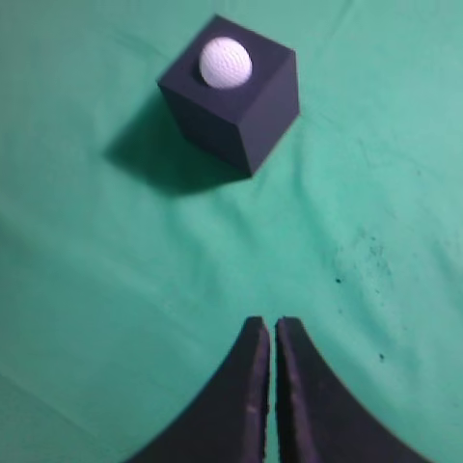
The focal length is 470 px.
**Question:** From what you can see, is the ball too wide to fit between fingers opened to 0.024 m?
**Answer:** yes

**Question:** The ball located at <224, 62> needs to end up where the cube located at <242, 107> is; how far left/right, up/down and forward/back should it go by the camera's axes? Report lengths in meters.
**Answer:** 0.014 right, 0.035 down, 0.001 back

